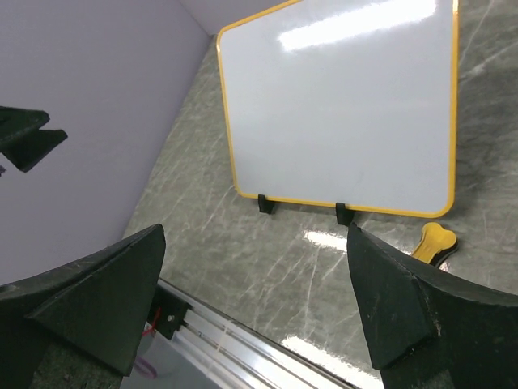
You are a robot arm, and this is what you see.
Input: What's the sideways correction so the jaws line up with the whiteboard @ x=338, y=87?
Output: Right 0.096 m
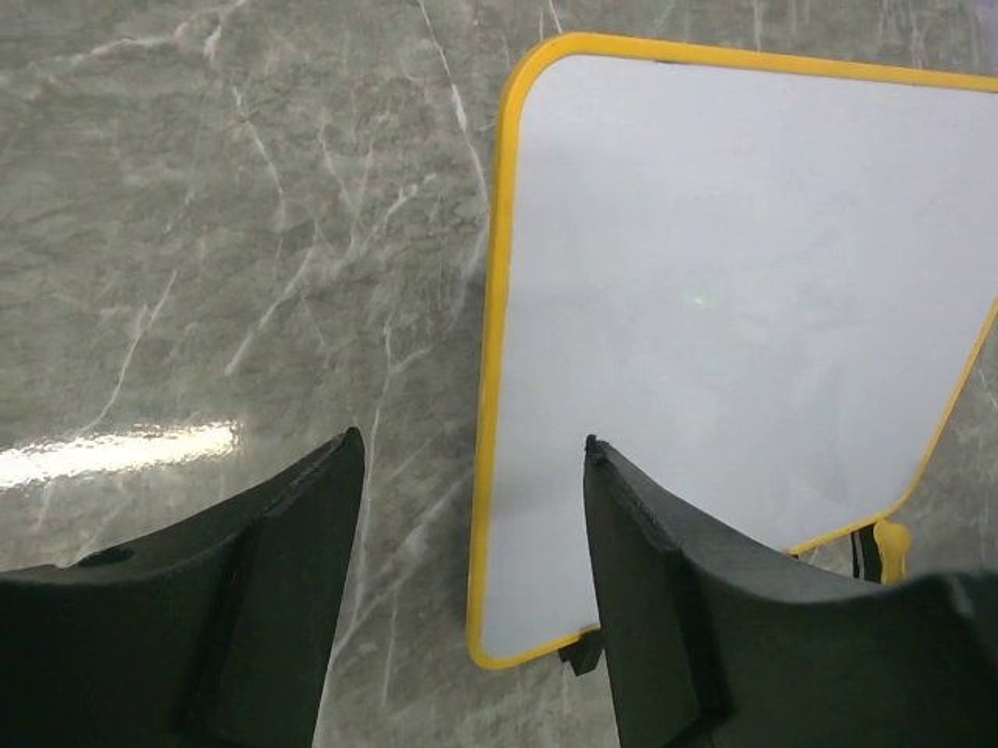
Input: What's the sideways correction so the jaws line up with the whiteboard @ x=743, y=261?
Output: Right 0.107 m
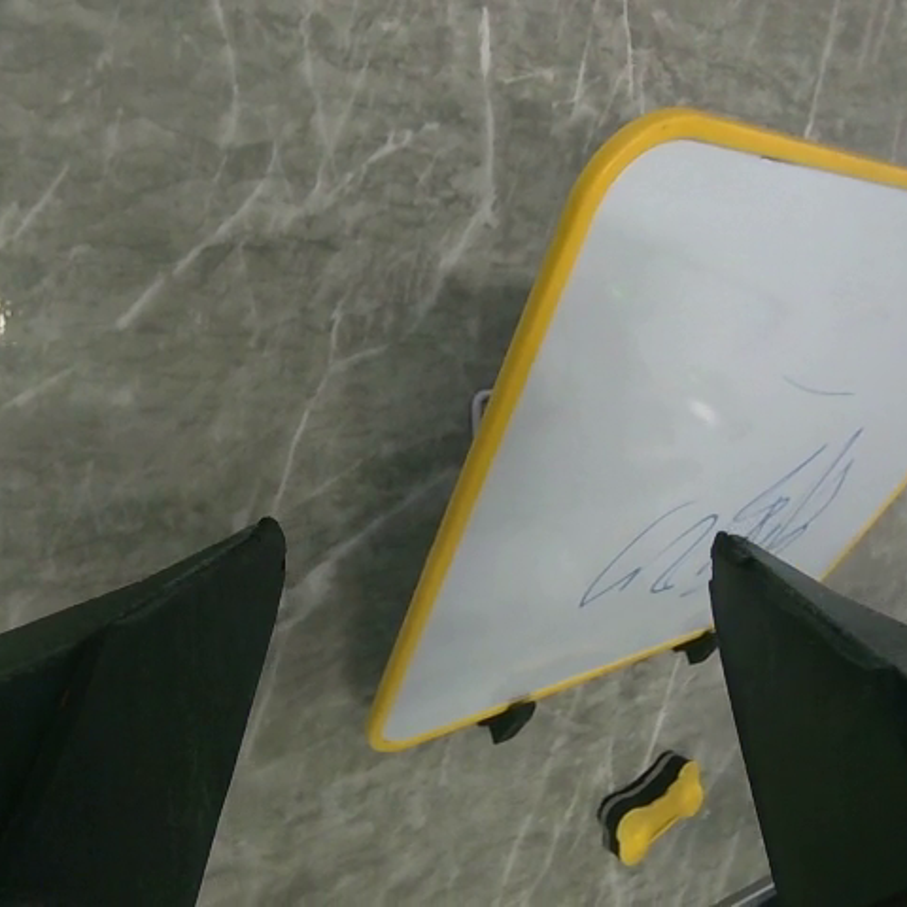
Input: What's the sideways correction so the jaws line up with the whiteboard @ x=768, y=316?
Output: Right 0.085 m
